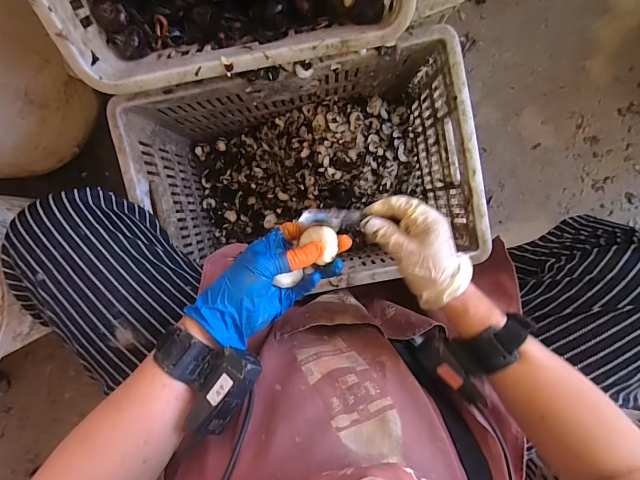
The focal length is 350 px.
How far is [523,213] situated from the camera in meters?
0.73

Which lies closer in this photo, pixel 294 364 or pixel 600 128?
pixel 294 364

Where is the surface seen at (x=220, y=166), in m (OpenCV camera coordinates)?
(-0.203, -0.150, 0.710)

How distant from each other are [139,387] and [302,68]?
39.9 centimetres

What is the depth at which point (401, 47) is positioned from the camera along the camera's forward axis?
453 millimetres

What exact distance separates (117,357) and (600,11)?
1.04 meters

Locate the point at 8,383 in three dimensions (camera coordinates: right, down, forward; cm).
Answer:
(-71.1, 32.7, 79.6)

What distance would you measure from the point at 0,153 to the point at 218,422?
0.58 m

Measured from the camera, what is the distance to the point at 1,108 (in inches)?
19.64

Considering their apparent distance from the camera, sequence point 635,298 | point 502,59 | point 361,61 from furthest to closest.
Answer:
point 502,59, point 361,61, point 635,298

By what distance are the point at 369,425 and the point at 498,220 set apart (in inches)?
23.16

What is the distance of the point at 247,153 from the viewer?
2.269 feet

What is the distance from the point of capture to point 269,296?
34.1 cm

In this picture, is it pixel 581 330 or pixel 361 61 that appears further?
pixel 361 61

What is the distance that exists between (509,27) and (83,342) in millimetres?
899

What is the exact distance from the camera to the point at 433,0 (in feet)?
1.33

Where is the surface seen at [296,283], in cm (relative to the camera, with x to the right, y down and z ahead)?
(-2.4, 4.3, 35.0)

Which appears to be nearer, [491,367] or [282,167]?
[491,367]

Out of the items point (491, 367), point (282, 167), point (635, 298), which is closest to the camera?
point (491, 367)

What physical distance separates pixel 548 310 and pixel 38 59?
2.558ft

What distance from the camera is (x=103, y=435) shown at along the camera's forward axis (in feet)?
0.90

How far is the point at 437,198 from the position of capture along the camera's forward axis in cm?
61.0

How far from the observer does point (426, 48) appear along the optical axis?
0.47 m
